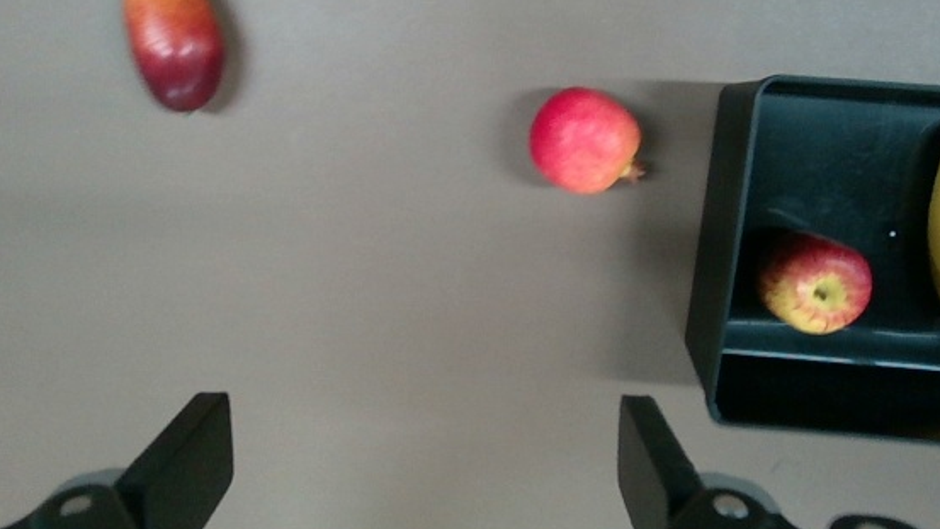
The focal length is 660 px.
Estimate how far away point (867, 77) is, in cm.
50.0
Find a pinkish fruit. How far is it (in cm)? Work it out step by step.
Position in the image: (583, 135)
Endpoints: (529, 142), (641, 137)
Size in the image = √((641 - 529)² + (142 - 137)²) = 112 px
Actual size ≈ 7.9 cm
Distance = focal length · actual size / size in the image = 660 · 7.9 / 112 = 46.6 cm
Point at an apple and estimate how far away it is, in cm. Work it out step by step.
Position in the image: (813, 279)
Endpoints: (791, 326), (834, 240)
Size in the image = √((834 - 791)² + (326 - 240)²) = 96 px
Actual size ≈ 6.8 cm
Distance = focal length · actual size / size in the image = 660 · 6.8 / 96 = 46.8 cm
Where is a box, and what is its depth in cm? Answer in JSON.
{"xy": [832, 157], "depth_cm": 51.2}
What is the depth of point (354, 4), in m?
0.515
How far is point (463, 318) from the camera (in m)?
0.562
